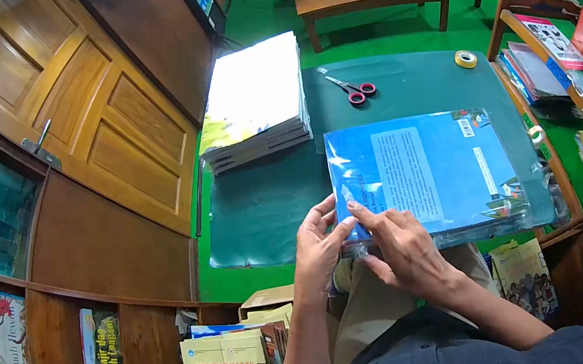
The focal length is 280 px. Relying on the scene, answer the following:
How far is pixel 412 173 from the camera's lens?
0.39 metres

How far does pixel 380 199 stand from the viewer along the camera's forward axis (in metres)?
0.39

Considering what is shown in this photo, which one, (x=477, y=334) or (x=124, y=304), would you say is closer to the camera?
(x=477, y=334)

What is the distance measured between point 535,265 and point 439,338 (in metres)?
0.74

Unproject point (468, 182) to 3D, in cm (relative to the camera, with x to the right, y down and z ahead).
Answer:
(26.4, -0.6, 35.2)

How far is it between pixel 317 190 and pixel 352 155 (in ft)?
0.27

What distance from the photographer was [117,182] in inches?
38.77

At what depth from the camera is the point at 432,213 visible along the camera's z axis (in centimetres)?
35.2

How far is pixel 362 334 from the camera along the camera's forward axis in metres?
0.46

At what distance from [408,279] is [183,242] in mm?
1203

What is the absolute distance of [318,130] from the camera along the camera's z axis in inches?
19.31

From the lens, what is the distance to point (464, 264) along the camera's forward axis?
46.7 cm

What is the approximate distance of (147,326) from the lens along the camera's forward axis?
24.86 inches

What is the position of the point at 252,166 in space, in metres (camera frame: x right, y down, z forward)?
(-0.073, -0.029, 0.508)

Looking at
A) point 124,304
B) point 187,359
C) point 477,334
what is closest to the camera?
point 477,334

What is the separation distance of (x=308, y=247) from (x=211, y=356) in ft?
1.28

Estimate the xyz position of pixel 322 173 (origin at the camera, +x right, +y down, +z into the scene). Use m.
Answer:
(0.051, -0.014, 0.457)

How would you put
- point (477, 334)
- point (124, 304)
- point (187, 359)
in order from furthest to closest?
point (124, 304) → point (187, 359) → point (477, 334)

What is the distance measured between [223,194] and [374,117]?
313mm

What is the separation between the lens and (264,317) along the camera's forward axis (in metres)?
0.71

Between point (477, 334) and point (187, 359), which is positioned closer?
point (477, 334)

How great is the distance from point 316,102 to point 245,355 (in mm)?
519
